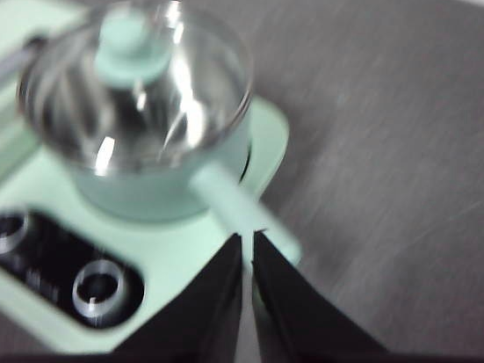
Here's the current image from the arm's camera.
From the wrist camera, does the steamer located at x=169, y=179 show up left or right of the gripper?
In the photo, the steamer located at x=169, y=179 is found to the left of the gripper.

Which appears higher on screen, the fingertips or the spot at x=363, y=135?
In the image, the spot at x=363, y=135 appears higher than the fingertips.

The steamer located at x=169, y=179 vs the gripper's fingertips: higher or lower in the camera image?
In the camera image, the steamer located at x=169, y=179 appears higher than the gripper's fingertips.

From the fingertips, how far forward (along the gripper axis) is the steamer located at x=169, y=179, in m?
In the pointing direction, the distance still to close between the jaws and the steamer located at x=169, y=179 is 0.124 m.

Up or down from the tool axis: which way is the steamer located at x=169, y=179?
For pointing at the steamer located at x=169, y=179, the required vertical shift in the gripper frame is down.

